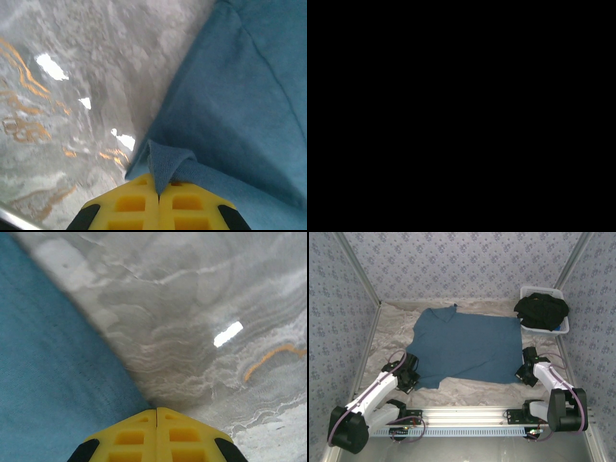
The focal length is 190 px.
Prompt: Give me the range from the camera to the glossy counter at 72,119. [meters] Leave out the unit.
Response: 0.105

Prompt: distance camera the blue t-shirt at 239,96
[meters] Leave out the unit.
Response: 0.108

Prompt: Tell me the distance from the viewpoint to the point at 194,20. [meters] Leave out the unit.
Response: 0.092

